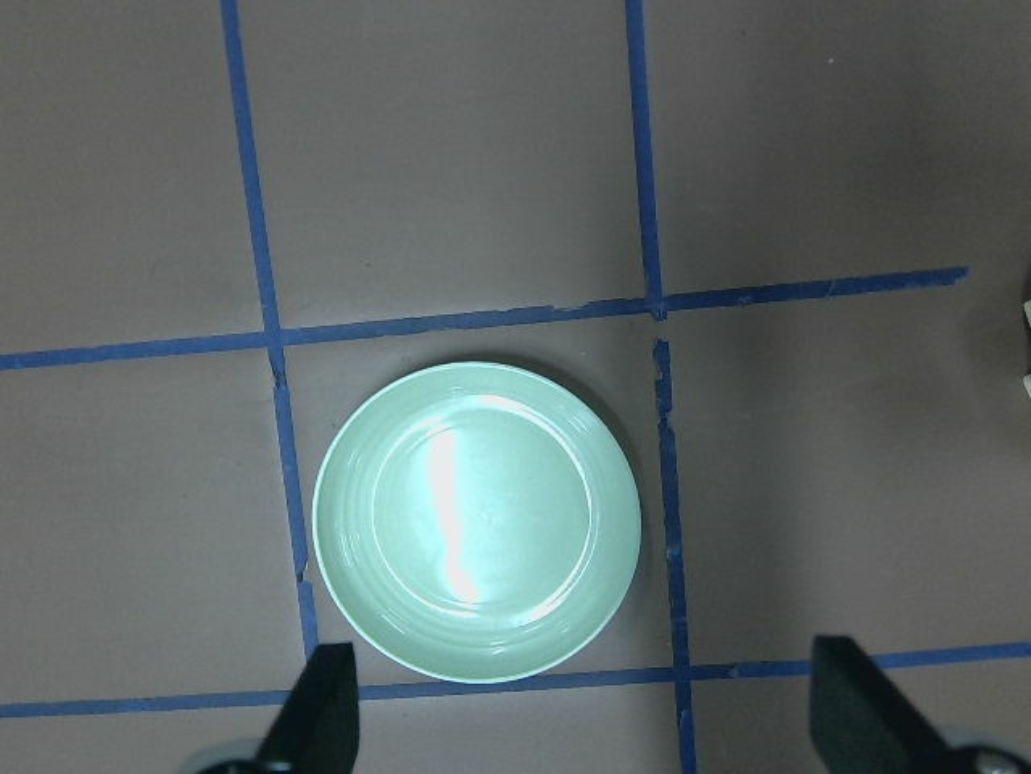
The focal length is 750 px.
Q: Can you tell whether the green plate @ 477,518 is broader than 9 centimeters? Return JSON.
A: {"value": true}
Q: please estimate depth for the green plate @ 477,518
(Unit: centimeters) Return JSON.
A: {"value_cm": 48.4}
